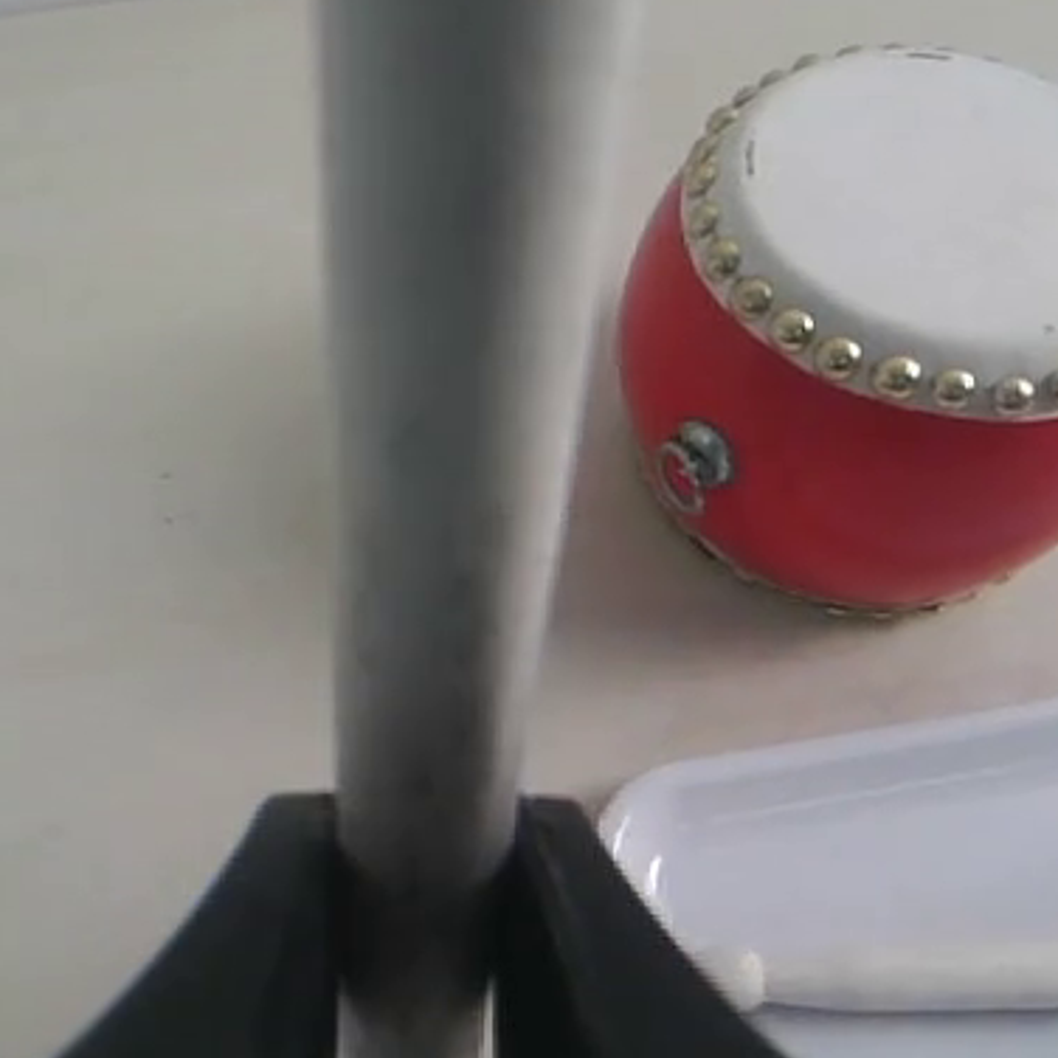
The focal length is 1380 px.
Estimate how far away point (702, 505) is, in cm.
36.9
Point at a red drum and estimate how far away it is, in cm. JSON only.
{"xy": [915, 279], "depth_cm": 32.6}
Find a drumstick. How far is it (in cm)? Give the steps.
Pixel: (983, 977)
Edge pixels: (1011, 943), (1012, 1011)
Span in the image = √((1012 - 1011)² + (1011 - 943)²) = 68 px
Physical span ≈ 1.6 cm
Distance from the camera = focal length · physical span / span in the image = 1380 · 1.6 / 68 = 32.5 cm
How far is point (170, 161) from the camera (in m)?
0.51
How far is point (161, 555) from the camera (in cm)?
40.4
